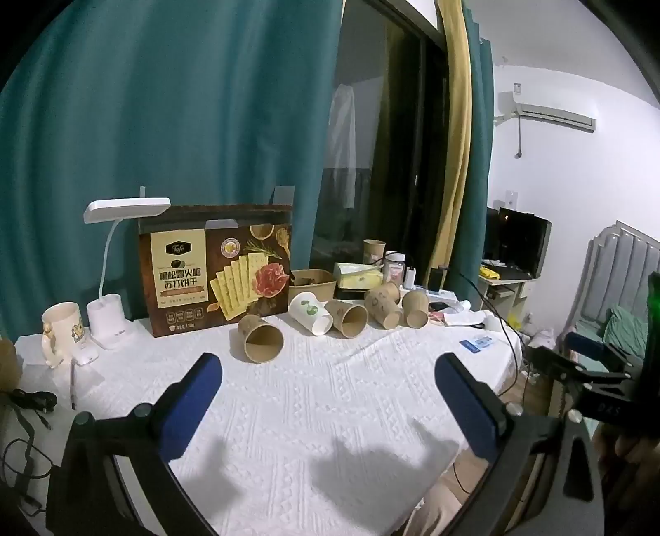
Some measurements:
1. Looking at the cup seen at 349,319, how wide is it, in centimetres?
Probably around 6.8 cm.
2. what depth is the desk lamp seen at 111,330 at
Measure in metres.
It's about 0.368 m away.
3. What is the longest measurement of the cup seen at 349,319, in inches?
Somewhere around 3.8 in.
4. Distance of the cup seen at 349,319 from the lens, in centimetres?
Roughly 55.6 cm from the viewpoint.
